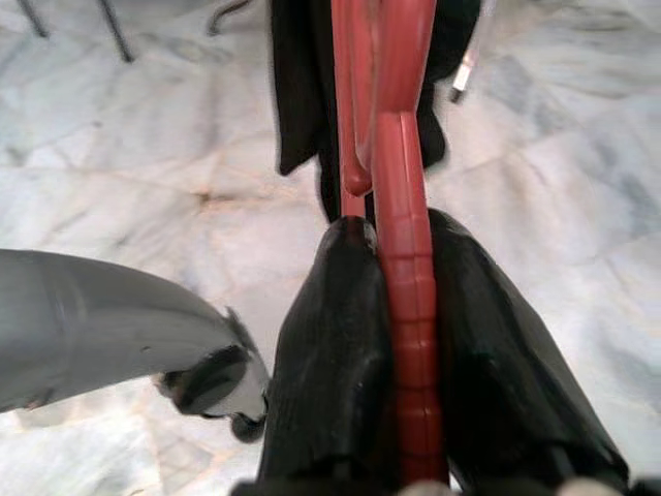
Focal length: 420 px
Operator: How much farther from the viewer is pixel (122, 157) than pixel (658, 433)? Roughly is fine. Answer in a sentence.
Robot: The camera's distance to pixel (122, 157) is greater than its distance to pixel (658, 433) by 39 cm.
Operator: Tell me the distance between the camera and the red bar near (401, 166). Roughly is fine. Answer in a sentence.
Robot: The distance from the camera to the red bar near (401, 166) is 7 cm.
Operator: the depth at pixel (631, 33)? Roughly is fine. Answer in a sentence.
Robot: Along the camera's viewing axis, pixel (631, 33) is 102 cm out.
